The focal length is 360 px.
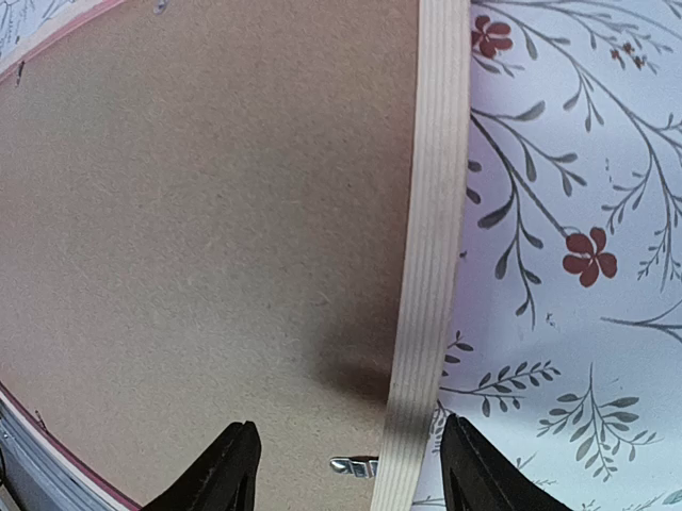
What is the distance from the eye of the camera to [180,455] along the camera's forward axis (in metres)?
0.15

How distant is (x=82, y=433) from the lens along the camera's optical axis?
18.6cm

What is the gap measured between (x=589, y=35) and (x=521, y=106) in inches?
1.47

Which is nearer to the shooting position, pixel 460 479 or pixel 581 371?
pixel 460 479

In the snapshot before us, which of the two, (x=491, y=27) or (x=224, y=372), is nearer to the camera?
(x=491, y=27)

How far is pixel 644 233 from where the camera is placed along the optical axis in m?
0.09

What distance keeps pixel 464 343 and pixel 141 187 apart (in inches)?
5.38

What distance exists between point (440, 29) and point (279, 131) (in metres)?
0.06

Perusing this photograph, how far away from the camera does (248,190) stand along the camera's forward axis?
117 mm

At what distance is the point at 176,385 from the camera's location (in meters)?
0.14

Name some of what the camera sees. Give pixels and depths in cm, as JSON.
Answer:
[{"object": "rail", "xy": [432, 213], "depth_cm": 9.4}]

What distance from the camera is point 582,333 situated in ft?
0.32

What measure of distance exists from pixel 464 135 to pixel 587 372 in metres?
0.09

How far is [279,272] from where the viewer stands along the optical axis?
0.12 metres

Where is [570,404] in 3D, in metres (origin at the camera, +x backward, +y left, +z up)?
(-0.099, -0.077, -0.051)

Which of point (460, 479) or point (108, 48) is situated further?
point (108, 48)

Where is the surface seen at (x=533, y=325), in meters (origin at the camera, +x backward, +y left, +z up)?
(-0.102, -0.060, -0.022)

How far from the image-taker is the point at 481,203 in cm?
10.3
